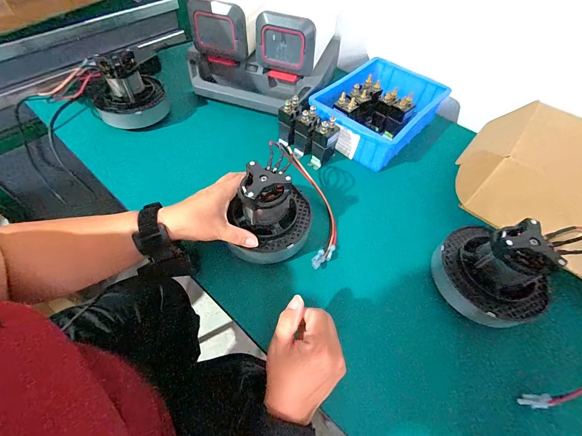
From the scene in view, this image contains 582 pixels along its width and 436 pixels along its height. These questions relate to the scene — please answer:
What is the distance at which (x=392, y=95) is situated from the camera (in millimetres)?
516

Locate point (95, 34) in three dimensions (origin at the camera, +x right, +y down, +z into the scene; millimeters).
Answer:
(-447, -418, 630)

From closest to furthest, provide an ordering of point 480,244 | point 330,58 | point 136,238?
point 136,238 → point 480,244 → point 330,58

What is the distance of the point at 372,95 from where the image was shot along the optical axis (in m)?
0.521

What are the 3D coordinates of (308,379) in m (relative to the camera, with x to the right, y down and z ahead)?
(0.016, 0.148, 0.253)

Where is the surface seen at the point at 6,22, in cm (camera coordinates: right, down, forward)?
(-44.4, -30.6, 43.2)

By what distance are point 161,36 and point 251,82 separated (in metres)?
0.395

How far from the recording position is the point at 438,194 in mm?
482

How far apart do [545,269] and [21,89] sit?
93.8 cm

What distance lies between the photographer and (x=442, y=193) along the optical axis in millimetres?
482

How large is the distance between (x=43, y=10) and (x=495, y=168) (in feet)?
2.481

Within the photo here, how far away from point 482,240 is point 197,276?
0.372 metres

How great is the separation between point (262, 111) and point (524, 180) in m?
0.452

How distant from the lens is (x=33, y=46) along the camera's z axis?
555 mm

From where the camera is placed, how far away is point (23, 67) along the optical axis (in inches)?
21.92

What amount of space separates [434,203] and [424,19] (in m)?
0.614

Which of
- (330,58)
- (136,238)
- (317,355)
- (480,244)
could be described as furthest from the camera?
(330,58)

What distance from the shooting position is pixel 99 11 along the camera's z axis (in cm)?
61.5

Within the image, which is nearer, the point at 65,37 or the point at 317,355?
the point at 317,355

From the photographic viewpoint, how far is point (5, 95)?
0.563 meters

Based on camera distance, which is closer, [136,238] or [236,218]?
[136,238]

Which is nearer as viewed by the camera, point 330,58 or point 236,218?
point 236,218

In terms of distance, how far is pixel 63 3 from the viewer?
48.8 cm
